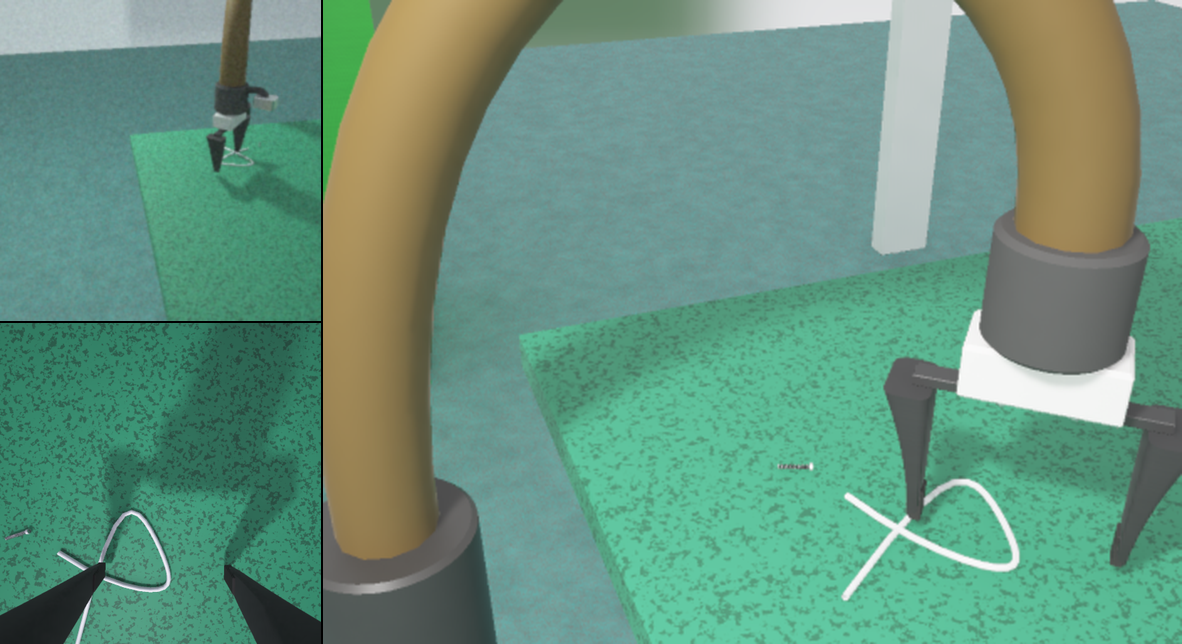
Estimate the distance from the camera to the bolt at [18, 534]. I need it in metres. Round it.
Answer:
0.15 meters or so.
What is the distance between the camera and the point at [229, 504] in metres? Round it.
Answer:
0.14 meters or so.
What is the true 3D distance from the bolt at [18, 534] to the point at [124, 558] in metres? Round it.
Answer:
I'd say 0.09 meters.
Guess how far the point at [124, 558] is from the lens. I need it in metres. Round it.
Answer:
Depth: 0.15 meters.
